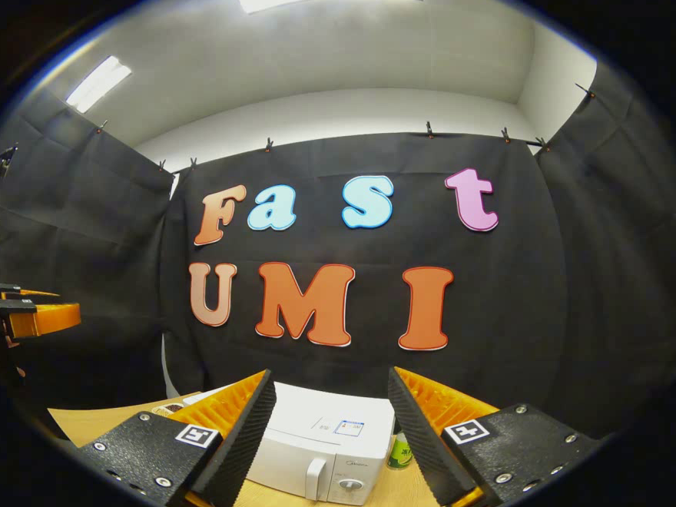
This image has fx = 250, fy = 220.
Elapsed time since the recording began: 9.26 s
1. What depth does the camera see the surface at (399, 84) at? Answer in a sentence.
Looking through the camera, the surface at (399, 84) is about 1533 mm away.
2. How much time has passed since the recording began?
9.26 seconds have passed since the recording began.
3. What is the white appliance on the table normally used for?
It is normally used for heating food.
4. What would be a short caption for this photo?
Robot gripper facing a kitchen appliance and wall lettering
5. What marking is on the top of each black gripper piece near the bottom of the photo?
A square black-and-white marker
